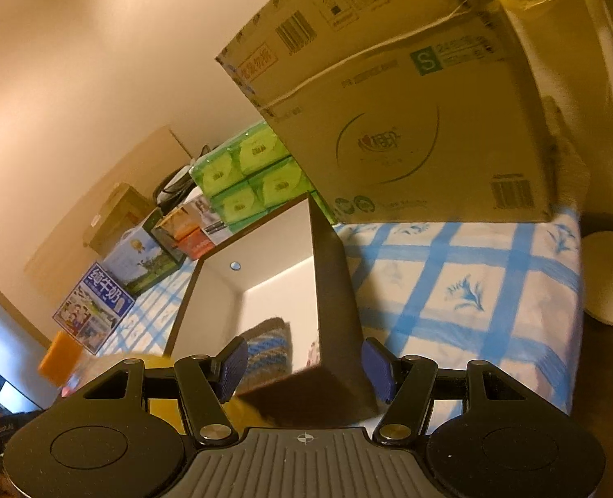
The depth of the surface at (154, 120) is 70.0 inches.
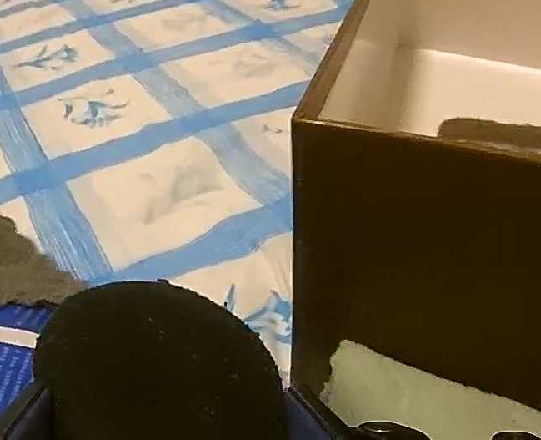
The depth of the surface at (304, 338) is 8.4 inches.
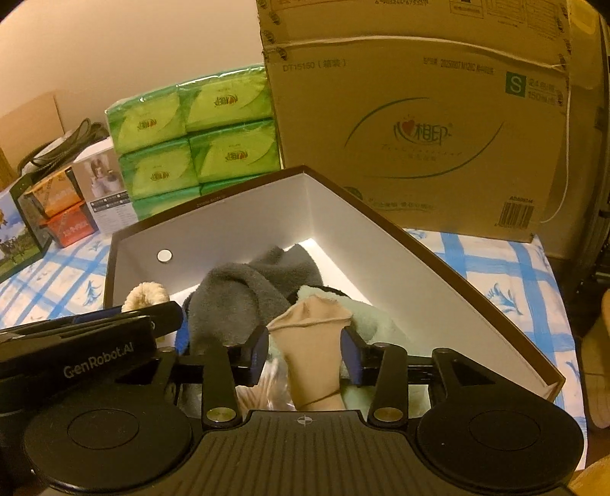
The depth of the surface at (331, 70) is 11.2 inches.
